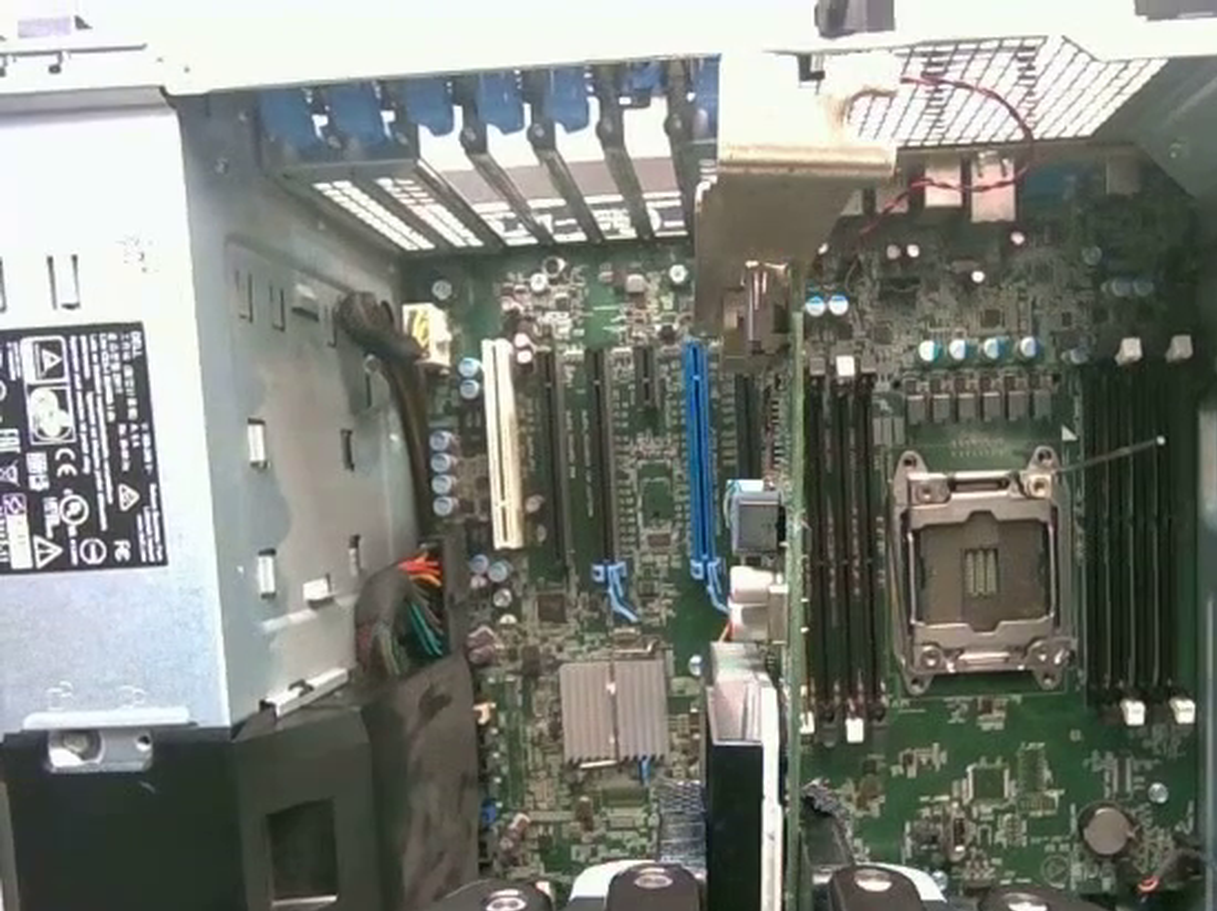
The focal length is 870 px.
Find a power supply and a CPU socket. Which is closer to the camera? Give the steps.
Power supply: pixel (111, 443), depth: about 22.7 cm
CPU socket: pixel (974, 564), depth: about 36.5 cm
Comparison: 22.7 < 36.5
Answer: power supply
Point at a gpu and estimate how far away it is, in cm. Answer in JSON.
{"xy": [742, 887], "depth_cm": 12.0}
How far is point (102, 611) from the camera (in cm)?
23.0
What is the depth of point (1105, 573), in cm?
36.4
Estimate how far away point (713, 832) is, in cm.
12.2
